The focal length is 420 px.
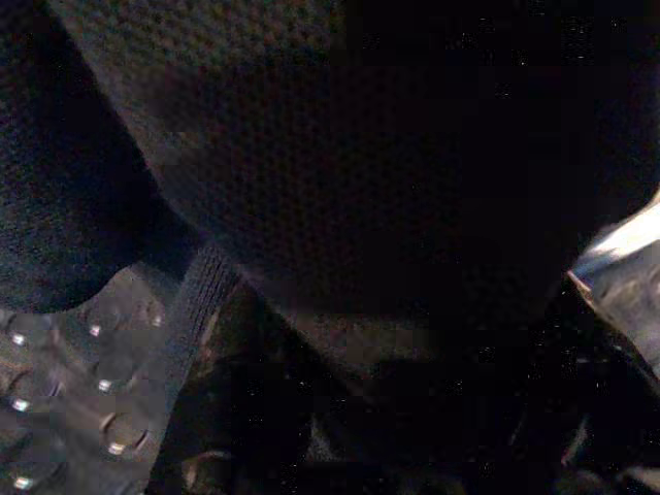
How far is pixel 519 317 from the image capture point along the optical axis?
60 millimetres

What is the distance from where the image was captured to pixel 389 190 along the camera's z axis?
0.162 feet

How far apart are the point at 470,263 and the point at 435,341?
0.045ft

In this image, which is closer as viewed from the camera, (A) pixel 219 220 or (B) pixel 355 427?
(A) pixel 219 220

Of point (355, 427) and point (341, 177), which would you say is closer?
point (341, 177)

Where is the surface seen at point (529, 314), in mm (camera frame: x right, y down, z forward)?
(29, 10, 61)

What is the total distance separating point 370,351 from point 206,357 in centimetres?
2.4

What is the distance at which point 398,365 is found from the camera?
0.063m

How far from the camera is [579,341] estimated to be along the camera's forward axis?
62 mm

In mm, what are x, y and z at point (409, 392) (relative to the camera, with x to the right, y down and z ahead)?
(13, 24, 67)

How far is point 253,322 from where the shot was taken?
6.5 cm

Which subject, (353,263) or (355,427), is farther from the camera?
(355,427)

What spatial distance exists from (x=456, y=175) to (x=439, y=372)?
0.032 meters

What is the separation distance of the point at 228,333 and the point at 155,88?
36 mm

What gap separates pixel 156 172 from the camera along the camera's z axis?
0.057 meters

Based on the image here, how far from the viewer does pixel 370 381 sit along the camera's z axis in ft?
0.219

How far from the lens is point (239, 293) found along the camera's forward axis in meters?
0.073

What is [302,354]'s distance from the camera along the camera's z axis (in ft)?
0.218

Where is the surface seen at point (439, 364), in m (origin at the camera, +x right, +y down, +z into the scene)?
(0.017, 0.018, 0.063)
